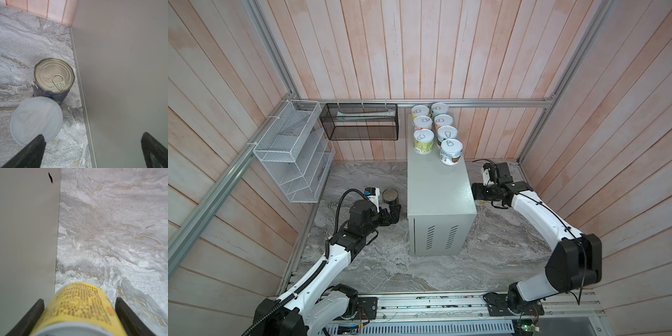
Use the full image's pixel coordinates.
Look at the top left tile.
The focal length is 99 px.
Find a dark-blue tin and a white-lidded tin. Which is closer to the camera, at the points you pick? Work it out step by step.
Dark-blue tin: at (52, 82), depth ≈ 18.1 cm
White-lidded tin: at (37, 121), depth ≈ 15.9 cm
Comparison: 15.9 < 18.1
Answer: white-lidded tin
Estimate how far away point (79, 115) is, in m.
0.285
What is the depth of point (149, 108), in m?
0.128
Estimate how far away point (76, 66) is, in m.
0.351
